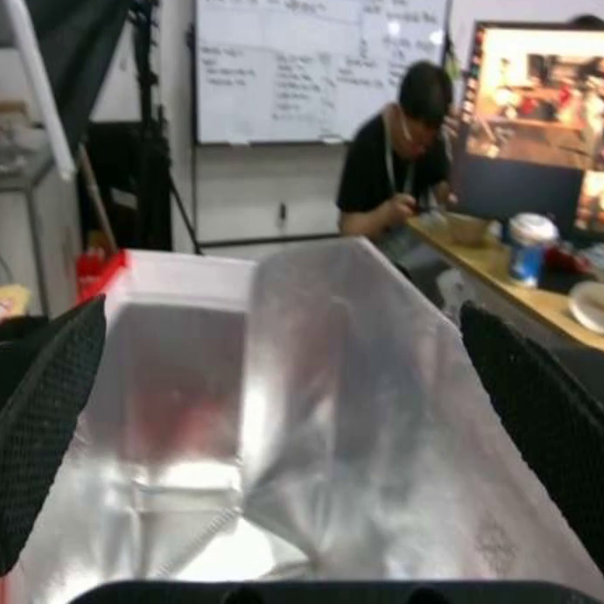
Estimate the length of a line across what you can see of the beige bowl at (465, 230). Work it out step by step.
Physical size ≈ 14.1 cm
Edge pixels: (449, 227), (485, 234)
Apparent size = √((485 - 449)² + (234 - 227)²) = 37 px
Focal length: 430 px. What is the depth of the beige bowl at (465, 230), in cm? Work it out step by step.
Depth = focal length × physical size / apparent size = 430 × 14.1 / 37 = 163.9 cm
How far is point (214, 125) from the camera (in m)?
2.408
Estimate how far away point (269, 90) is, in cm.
243.2
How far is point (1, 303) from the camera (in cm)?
113.5
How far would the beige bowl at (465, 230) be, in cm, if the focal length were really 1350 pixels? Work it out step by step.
Depth = focal length × physical size / apparent size = 1350 × 14.1 / 37 = 514.5 cm
